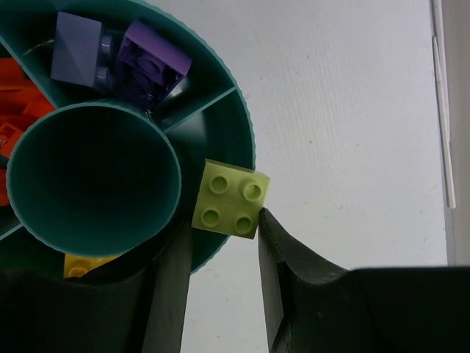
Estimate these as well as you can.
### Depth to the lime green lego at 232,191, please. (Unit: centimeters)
approximately 13.5 centimeters

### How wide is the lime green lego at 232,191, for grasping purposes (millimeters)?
approximately 30 millimeters

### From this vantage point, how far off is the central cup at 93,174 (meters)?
approximately 0.183 meters

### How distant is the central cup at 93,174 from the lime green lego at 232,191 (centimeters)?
approximately 10.1 centimeters

